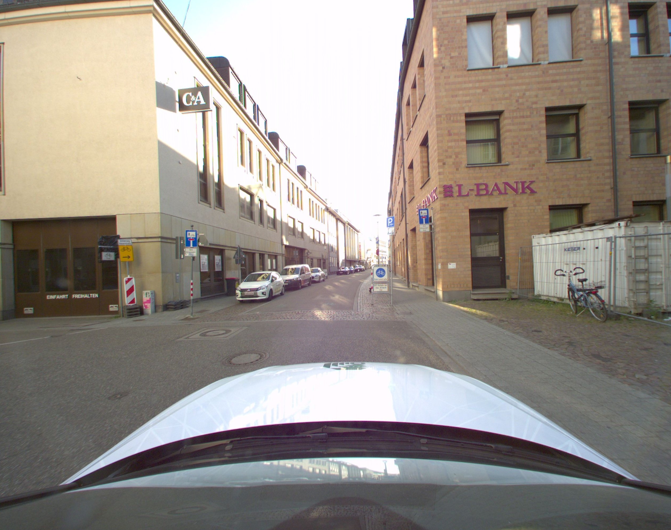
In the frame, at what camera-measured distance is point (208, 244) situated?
969 centimetres

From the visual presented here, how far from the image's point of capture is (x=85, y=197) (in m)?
10.7

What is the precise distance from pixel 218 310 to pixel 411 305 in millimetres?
7665

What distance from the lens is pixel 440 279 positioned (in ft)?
33.7

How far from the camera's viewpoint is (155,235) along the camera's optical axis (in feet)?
34.7

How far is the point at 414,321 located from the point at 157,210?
10.7m

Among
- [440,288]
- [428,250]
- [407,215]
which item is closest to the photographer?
[440,288]

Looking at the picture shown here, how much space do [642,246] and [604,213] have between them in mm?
4310

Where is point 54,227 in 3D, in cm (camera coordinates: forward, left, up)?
(1130, 1205, 159)

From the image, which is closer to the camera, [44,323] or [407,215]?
[44,323]

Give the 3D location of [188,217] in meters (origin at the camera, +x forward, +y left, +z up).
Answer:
(12.23, 6.91, 2.20)

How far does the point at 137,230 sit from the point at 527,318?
13.9 m

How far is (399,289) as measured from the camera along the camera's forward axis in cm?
1556

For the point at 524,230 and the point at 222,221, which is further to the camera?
the point at 222,221

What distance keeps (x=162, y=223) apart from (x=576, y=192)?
53.6ft

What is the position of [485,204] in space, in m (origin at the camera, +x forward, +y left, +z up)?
(9.88, -5.84, 2.31)

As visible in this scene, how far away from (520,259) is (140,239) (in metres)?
15.1

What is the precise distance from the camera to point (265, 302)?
41.1ft

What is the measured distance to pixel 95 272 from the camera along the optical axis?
11180 millimetres

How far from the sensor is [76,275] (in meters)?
11.3

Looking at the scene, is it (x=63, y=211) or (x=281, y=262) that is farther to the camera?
(x=281, y=262)

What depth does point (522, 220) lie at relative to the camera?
9.77 meters

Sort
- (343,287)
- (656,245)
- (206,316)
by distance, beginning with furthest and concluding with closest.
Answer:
1. (343,287)
2. (206,316)
3. (656,245)
